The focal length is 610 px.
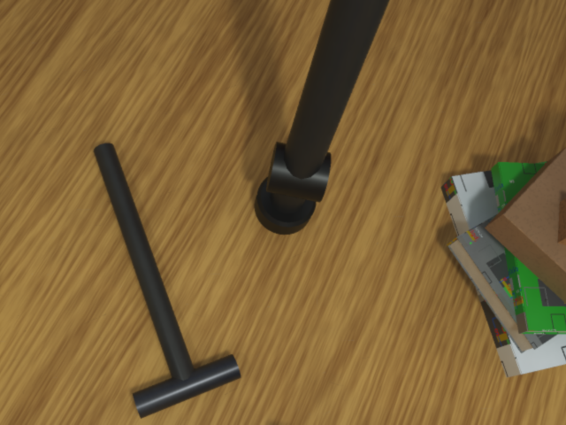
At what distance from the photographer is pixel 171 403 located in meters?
0.614

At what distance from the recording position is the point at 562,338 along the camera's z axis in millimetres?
696

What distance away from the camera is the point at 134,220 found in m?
0.675

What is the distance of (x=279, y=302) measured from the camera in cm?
69.2

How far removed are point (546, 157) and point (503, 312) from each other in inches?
10.10

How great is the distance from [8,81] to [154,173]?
0.219 m

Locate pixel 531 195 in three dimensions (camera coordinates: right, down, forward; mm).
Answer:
(262, -18, 654)

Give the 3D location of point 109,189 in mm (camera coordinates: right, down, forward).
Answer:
(-199, -27, 687)

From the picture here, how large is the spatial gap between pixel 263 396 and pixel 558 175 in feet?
1.303

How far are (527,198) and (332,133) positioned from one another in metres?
0.238

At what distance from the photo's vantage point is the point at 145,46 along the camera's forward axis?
0.789 meters

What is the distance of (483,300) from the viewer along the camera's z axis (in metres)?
0.724

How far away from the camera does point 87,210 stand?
2.281 ft

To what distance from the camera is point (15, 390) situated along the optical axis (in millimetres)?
613

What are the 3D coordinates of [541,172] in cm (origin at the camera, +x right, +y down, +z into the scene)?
(28.2, -4.4, 67.5)

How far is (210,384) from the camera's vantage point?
62.5 centimetres
